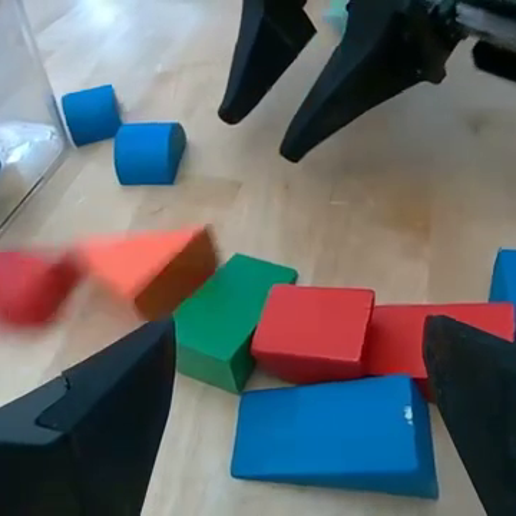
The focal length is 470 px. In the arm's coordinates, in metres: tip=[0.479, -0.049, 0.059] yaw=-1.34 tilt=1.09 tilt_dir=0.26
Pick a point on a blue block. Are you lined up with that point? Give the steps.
Blue block: at (337, 435)
Where the gripper would land if lowered straight down: (295, 426)
Offset right in the image: about 0.012 m
Offset up in the image: about -0.005 m
Image right, in the arm's axes = (cos(yaw), sin(yaw)) = (cos(-1.34), sin(-1.34)) = (0.229, -0.973)
Image up, in the arm's axes = (-sin(yaw), cos(yaw)) = (0.973, 0.229)
Move = offset right * image right + offset up * image up = 0.012 * (0.229, -0.973) + (-0.005) * (0.973, 0.229) = (-0.002, -0.013) m
Goal = tip + move = (0.479, -0.049) + (-0.002, -0.013) = (0.477, -0.062) m
Length of the move = sqrt((-0.002)^2 + (-0.013)^2) = 0.013 m
Lined up (within 0.02 m)? 0.013 < 0.02, so yes
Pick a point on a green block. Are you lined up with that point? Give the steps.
Green block: at (218, 314)
Where the gripper would land if lowered straight down: (295, 426)
Offset right in the image: about -0.026 m
Offset up in the image: about 0.039 m
Image right, in the arm's axes = (cos(yaw), sin(yaw)) = (cos(-1.34), sin(-1.34)) = (0.229, -0.973)
Image up, in the arm's axes = (-sin(yaw), cos(yaw)) = (0.973, 0.229)
Move = offset right * image right + offset up * image up = -0.026 * (0.229, -0.973) + 0.039 * (0.973, 0.229) = (0.032, 0.034) m
Goal = tip + move = (0.479, -0.049) + (0.032, 0.034) = (0.511, -0.015) m
Length of the move = sqrt(0.032^2 + 0.034^2) = 0.047 m
Lined up (within 0.02 m)? 0.047 >= 0.02, so no
